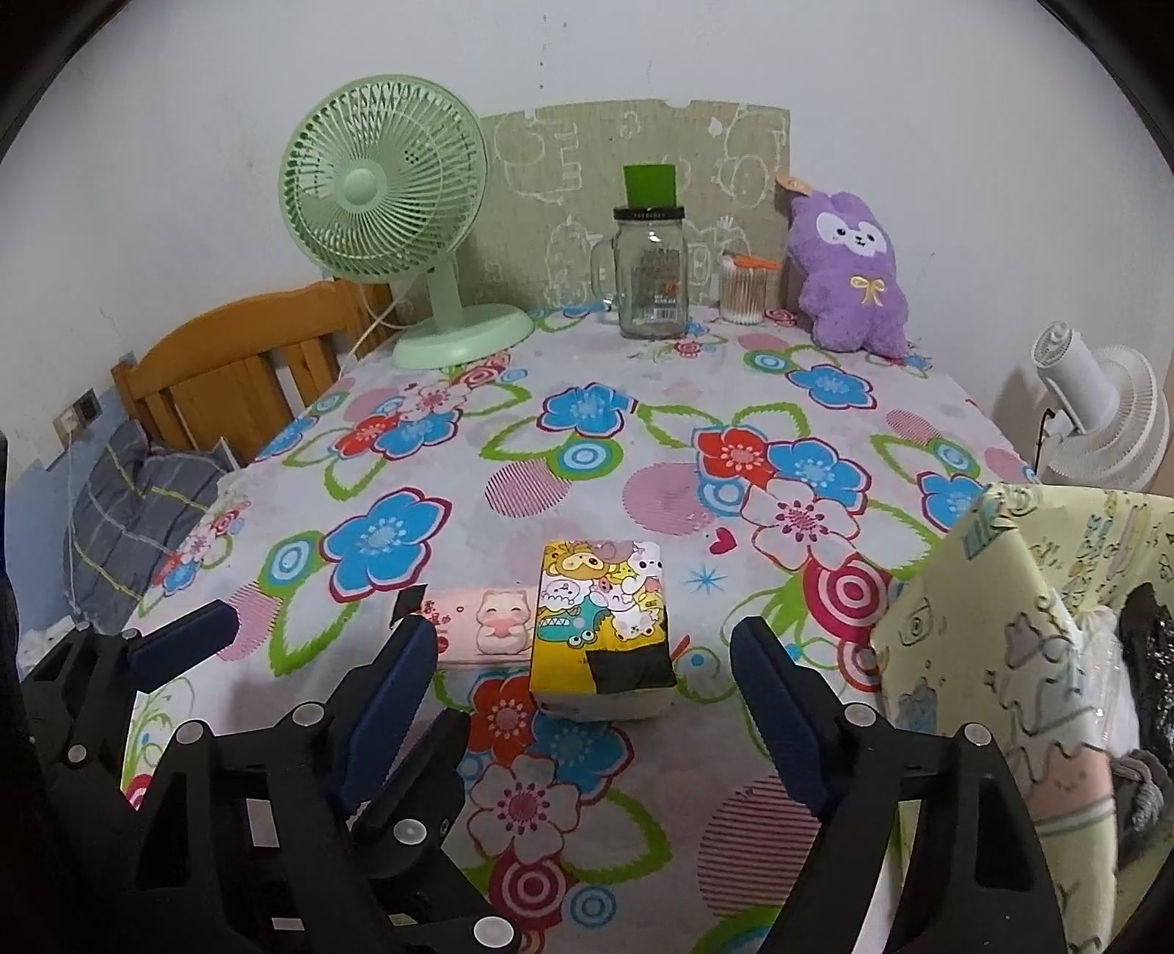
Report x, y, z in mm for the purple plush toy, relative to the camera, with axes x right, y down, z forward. (288, -244, 369)
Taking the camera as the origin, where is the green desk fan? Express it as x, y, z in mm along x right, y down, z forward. (-157, -238, 343)
